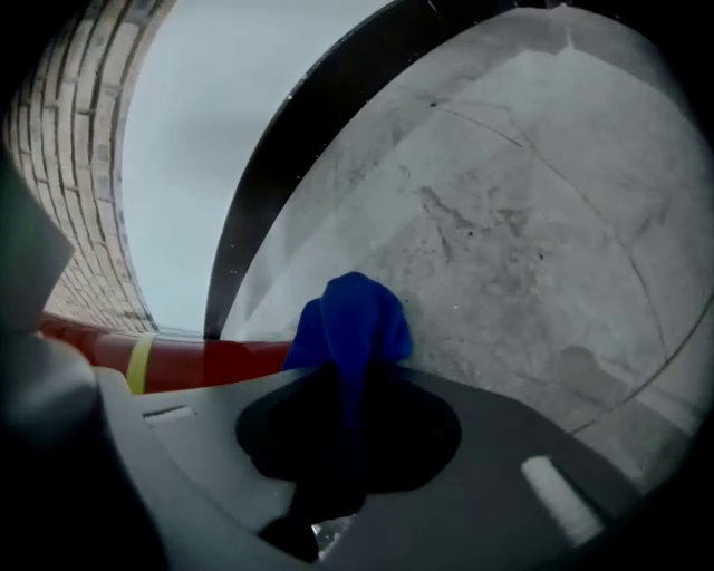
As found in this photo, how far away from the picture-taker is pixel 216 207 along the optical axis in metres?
0.263

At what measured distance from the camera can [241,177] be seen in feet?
0.764

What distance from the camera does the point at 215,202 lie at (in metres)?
0.253

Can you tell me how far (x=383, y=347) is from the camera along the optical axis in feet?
0.330

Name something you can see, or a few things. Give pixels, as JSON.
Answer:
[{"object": "blue cloth", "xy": [351, 321]}, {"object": "yellow band", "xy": [140, 364]}]

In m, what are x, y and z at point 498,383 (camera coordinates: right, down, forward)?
(0.068, 0.049, 0.059)

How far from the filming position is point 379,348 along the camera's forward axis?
101mm

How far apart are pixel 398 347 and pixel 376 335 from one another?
1.7 centimetres

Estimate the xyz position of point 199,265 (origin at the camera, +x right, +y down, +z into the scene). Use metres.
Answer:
(-0.424, -0.040, 0.362)

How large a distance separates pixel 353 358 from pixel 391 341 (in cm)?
2.6

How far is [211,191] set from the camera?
233 mm

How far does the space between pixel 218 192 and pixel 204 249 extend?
0.169 meters

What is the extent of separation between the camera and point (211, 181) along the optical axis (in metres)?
0.219

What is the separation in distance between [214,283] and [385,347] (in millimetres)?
560

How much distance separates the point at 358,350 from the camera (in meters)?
0.096
